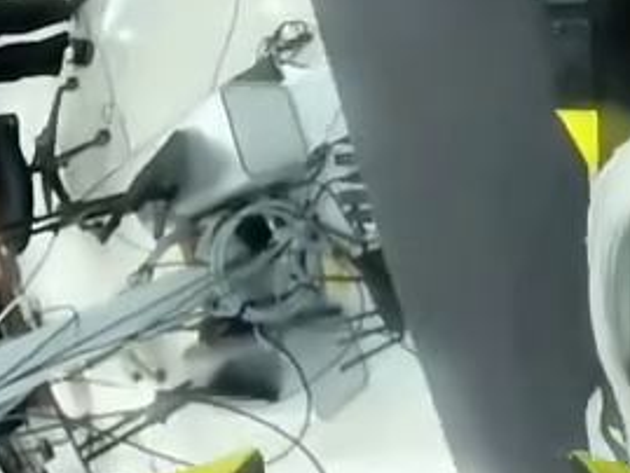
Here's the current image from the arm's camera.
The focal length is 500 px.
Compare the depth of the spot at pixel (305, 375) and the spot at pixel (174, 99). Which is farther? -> The spot at pixel (174, 99).
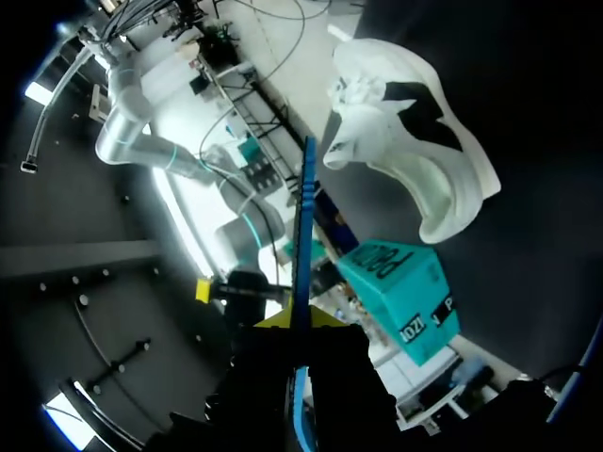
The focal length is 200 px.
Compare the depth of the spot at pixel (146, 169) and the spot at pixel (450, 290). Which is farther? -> The spot at pixel (146, 169).
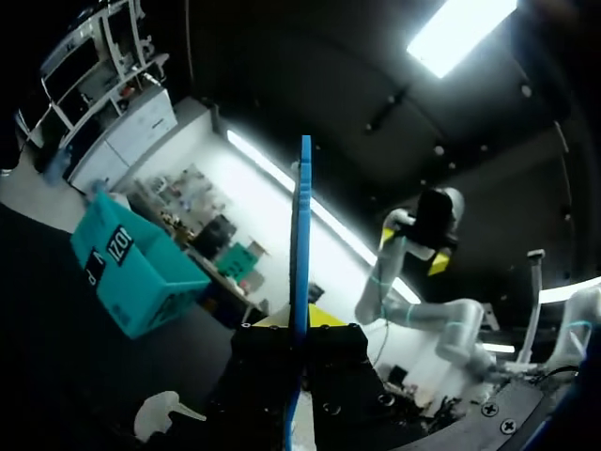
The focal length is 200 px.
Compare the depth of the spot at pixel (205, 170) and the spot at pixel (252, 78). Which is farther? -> The spot at pixel (205, 170).
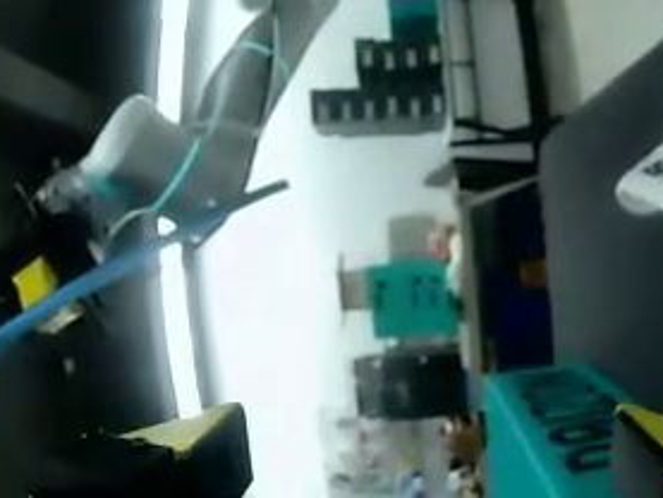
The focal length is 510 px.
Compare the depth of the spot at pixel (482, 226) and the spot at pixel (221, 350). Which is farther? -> The spot at pixel (221, 350).
